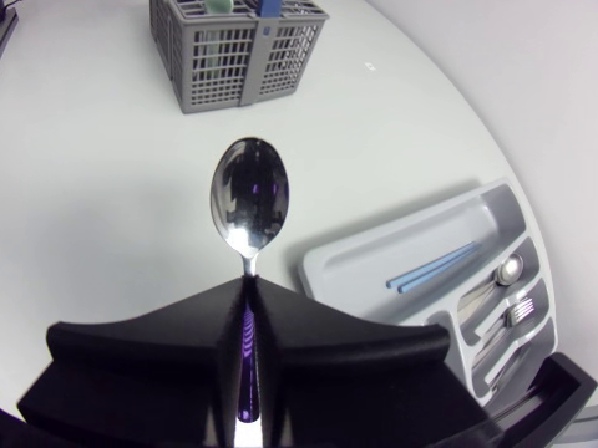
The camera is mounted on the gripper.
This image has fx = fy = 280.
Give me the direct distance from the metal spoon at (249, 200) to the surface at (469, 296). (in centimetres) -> 31.8 centimetres
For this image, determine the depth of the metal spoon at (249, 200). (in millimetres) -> 96 millimetres
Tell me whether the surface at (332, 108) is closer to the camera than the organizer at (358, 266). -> no
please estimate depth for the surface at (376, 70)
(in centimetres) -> 42.6 centimetres
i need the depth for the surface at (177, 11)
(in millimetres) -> 178 millimetres
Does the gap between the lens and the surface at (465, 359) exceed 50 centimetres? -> no
